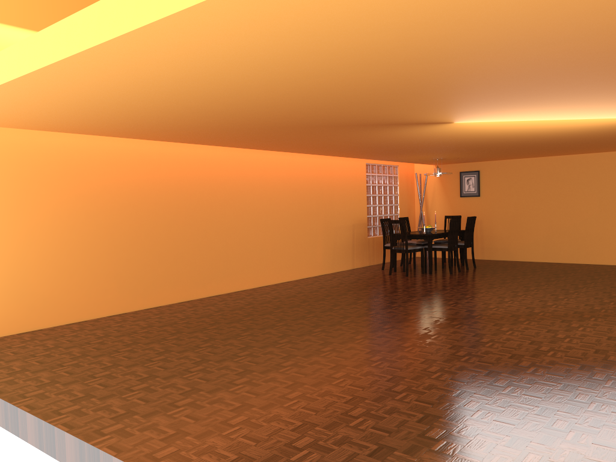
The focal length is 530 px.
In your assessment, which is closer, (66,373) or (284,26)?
(284,26)

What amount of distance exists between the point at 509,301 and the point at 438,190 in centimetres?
462

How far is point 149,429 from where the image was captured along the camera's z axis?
8.31 feet

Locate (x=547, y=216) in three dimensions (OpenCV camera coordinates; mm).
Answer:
(3893, -230, 8663)

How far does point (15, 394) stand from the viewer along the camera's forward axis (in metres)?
3.08

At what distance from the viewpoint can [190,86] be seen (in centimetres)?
296

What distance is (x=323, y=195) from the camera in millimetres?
7975

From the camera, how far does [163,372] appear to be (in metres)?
3.41

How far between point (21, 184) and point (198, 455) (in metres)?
3.43

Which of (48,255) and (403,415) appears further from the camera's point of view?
(48,255)

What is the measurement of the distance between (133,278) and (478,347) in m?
3.49

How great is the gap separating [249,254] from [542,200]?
5.01 metres

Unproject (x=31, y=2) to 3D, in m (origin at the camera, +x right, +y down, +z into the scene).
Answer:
(-2.44, -2.01, 4.71)

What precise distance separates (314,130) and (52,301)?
2.85 metres

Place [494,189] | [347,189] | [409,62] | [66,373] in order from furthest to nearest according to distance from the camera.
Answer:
[494,189]
[347,189]
[66,373]
[409,62]

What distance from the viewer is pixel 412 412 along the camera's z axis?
264 cm

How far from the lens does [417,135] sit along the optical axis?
536cm

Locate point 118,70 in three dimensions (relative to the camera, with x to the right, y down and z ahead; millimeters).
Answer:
(-914, -772, 2569)

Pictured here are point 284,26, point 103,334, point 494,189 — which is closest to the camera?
point 284,26

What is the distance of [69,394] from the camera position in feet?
10.0

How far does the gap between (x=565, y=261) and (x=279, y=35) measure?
25.5ft

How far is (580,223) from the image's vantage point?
8.35 meters

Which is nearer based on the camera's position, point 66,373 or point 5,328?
point 66,373
